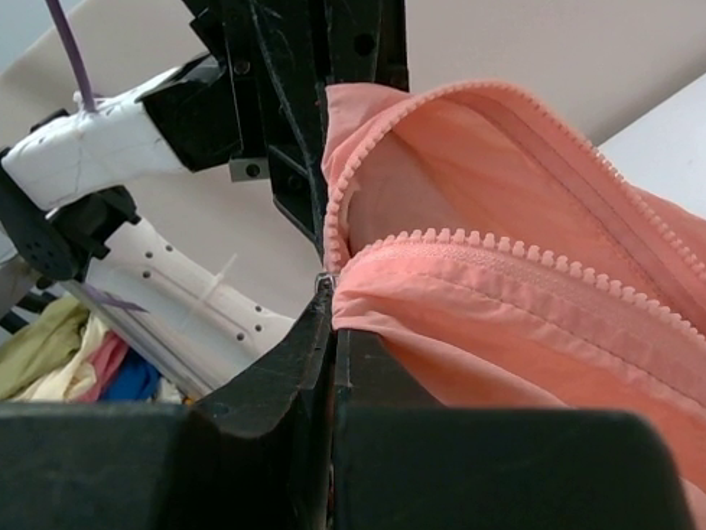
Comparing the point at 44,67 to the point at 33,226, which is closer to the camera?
the point at 33,226

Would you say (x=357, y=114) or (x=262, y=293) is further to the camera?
(x=262, y=293)

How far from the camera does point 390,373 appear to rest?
0.303 feet

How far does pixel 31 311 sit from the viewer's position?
49.23 inches

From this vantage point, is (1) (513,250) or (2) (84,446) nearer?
(2) (84,446)

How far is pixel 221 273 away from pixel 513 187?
669 millimetres

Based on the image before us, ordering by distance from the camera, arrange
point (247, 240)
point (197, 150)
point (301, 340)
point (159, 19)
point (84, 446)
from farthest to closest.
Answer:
1. point (247, 240)
2. point (159, 19)
3. point (197, 150)
4. point (301, 340)
5. point (84, 446)

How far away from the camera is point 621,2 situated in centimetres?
71.6

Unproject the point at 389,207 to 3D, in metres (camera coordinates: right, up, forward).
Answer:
(0.011, 0.018, 0.179)

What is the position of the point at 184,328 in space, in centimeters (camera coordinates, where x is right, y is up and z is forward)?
(-15.6, -5.8, 53.1)

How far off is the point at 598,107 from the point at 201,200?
57.1 cm

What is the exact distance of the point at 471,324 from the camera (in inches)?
5.08

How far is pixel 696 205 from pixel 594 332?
1.742 ft

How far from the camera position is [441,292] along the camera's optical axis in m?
0.128

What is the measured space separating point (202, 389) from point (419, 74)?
0.559m

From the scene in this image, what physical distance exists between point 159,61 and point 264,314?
1.270 feet

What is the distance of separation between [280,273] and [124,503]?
2.697 ft

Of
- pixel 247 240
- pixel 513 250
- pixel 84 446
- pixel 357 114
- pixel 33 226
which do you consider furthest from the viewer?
pixel 247 240

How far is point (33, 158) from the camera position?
43.5 centimetres

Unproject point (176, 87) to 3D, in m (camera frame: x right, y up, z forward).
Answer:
(-0.104, 0.105, 0.331)

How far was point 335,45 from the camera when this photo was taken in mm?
205

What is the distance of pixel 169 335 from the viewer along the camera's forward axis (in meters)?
0.835

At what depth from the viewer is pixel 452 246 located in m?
0.137
